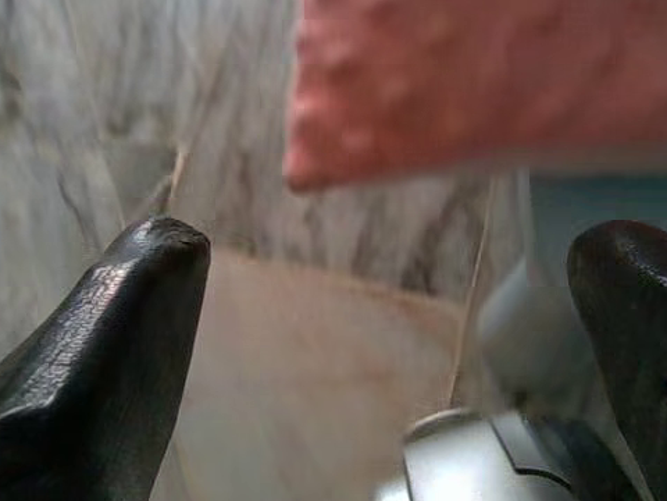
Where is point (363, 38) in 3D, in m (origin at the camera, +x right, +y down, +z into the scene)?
(0.008, -0.056, 0.145)

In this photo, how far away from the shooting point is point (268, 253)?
1.828 feet

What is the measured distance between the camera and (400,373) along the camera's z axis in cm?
49.2

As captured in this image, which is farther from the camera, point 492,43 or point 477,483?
point 477,483

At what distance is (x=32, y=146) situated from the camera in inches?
27.23

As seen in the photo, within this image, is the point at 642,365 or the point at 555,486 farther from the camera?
the point at 555,486

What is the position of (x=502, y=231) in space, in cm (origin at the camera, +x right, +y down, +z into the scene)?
(15.1, -1.7, 49.5)

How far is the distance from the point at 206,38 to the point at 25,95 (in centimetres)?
25.9

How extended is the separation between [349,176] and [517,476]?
0.377 ft

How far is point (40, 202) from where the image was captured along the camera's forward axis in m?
0.67

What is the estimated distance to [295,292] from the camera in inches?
21.14

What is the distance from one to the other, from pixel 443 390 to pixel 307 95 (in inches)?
14.81

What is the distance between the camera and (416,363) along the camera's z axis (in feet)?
1.61

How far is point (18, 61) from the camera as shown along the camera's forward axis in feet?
2.40

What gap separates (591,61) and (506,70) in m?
0.02

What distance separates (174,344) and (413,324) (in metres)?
0.43

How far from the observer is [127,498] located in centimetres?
7.1

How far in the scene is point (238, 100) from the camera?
61.0 cm

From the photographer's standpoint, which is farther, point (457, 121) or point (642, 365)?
point (457, 121)

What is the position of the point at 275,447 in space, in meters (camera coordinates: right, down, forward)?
(-0.051, 0.175, 0.513)

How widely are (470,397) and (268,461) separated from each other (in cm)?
18.8

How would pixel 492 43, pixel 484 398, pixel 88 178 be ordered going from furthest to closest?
pixel 88 178
pixel 484 398
pixel 492 43

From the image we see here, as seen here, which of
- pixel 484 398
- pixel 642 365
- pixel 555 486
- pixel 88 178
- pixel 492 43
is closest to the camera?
pixel 642 365
